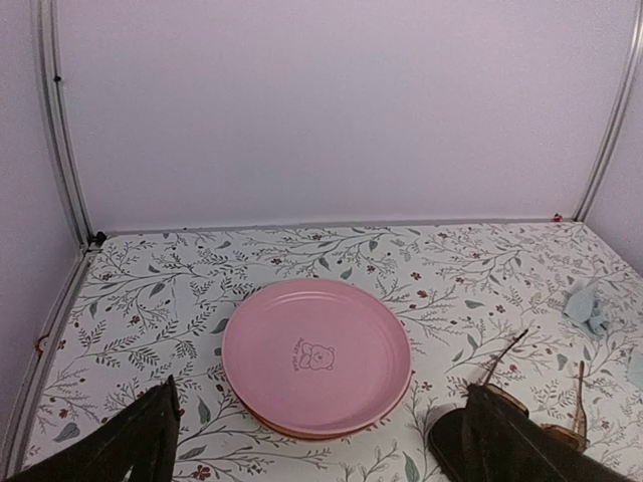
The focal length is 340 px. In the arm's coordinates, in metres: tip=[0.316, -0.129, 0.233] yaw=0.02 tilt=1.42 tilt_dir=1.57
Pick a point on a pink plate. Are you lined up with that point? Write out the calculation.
Pink plate: pixel (317, 353)
Going straight down, the gripper lands: below the image
Offset right in the image ~ 0.021 m
Offset up in the image ~ 0.178 m
Image right, in the arm's axes = (cos(yaw), sin(yaw)) = (cos(0.02), sin(0.02)) = (1.000, 0.020)
Image up, in the arm's axes = (-sin(yaw), cos(yaw)) = (-0.020, 1.000)
Move = offset right * image right + offset up * image up = 0.021 * (1.000, 0.020) + 0.178 * (-0.020, 1.000) = (0.017, 0.178) m
Target = tip + move = (0.316, -0.129) + (0.017, 0.178) = (0.333, 0.049) m
Distance to move = sqrt(0.017**2 + 0.178**2) = 0.179 m
Lined up (within 0.02 m)? 0.179 >= 0.02, so no
